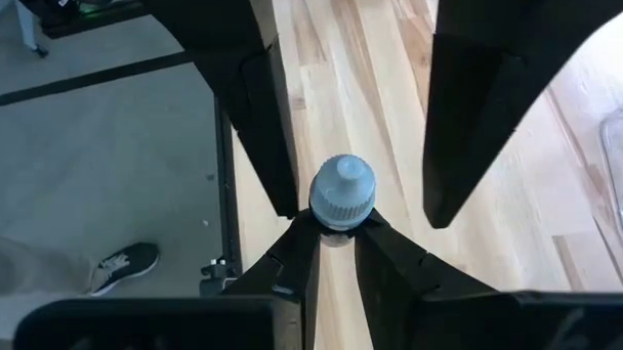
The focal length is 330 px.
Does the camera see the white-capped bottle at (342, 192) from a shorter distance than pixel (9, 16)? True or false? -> true
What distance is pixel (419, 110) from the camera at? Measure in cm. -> approximately 39.0 centimetres
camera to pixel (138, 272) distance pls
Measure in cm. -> approximately 125.8 centimetres
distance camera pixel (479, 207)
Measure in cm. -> approximately 34.8 centimetres
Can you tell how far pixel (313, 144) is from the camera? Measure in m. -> approximately 0.397 metres
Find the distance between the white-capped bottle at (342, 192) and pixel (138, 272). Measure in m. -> approximately 1.399 metres
